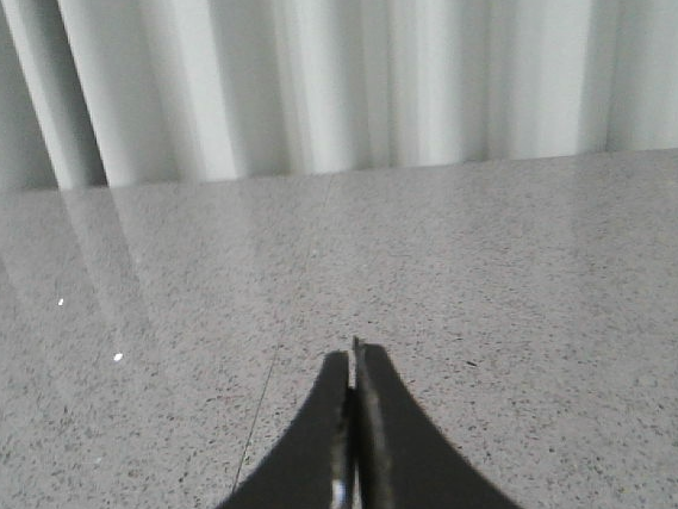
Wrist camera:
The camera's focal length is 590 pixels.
| distant one of point (x=145, y=160), point (x=598, y=255) | point (x=145, y=160) |
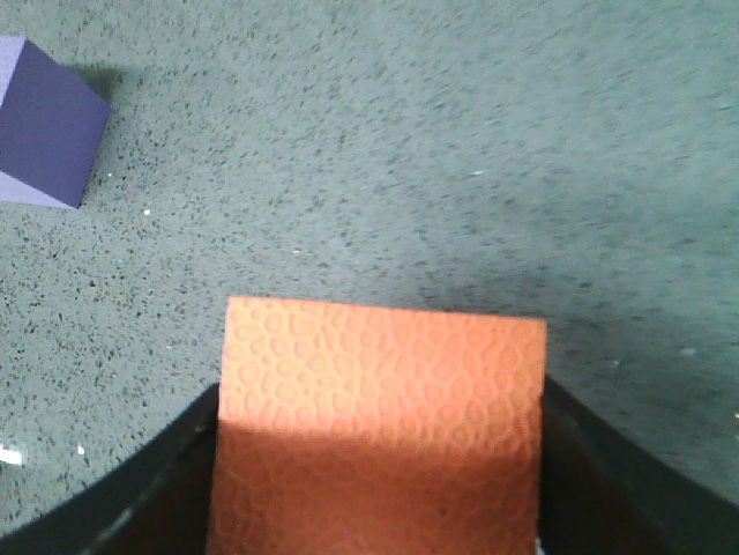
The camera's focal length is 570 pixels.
| distant one of point (x=687, y=143), point (x=103, y=179) | point (x=103, y=179) |
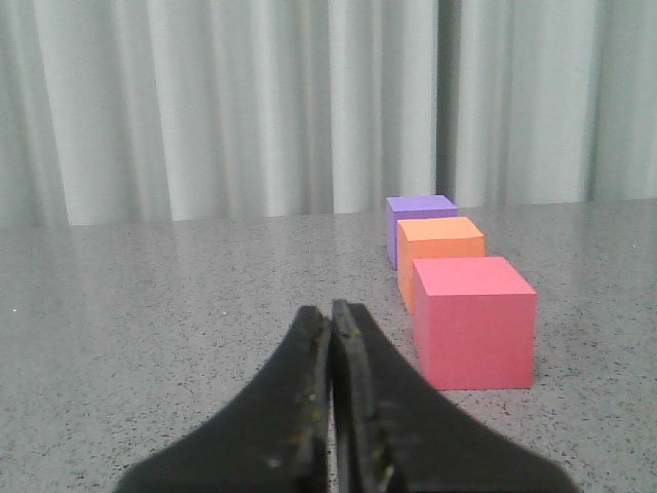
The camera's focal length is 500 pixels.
| distant one of point (x=498, y=162), point (x=475, y=395) | point (x=498, y=162) |
